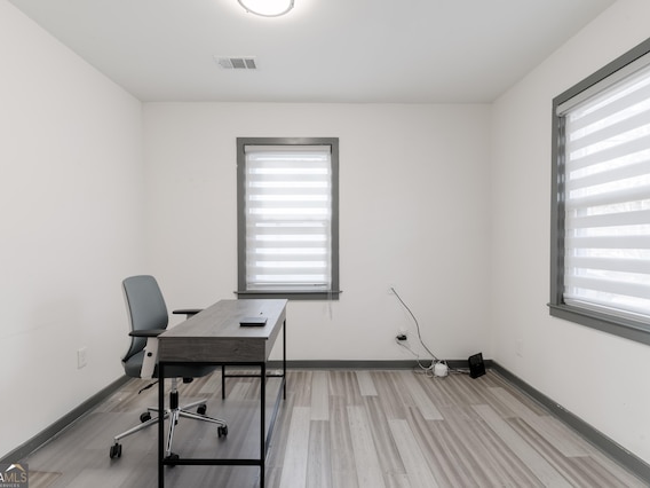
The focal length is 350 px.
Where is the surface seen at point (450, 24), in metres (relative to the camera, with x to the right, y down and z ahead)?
(0.83, -1.45, 2.36)

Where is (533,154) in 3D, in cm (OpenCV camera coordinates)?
(177, -76, 302)

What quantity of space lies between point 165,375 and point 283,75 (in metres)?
2.50

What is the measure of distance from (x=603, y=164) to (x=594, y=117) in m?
0.34

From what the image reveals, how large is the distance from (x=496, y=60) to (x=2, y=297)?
376cm

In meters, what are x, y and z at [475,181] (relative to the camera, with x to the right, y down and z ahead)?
(1.58, -0.65, 3.73)

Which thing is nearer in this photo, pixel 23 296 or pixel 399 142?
pixel 23 296

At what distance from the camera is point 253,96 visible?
3.50 meters

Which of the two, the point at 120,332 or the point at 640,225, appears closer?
the point at 640,225

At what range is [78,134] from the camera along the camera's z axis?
271 cm

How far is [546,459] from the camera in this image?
2156 millimetres

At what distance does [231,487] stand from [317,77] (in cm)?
304

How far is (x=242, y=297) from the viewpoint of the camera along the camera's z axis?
3667mm

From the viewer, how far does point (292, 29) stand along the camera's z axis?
2400 mm

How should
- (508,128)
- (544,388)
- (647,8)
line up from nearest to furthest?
1. (647,8)
2. (544,388)
3. (508,128)

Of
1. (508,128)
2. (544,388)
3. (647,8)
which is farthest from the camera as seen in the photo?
(508,128)

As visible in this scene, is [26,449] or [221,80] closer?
[26,449]

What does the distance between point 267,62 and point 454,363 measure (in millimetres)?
3357

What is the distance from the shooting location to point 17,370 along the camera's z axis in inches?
83.8

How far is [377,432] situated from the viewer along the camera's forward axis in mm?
2473

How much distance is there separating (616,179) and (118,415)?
12.7 feet

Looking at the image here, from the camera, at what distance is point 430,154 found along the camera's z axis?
12.2ft

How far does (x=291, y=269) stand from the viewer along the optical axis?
3.72 meters
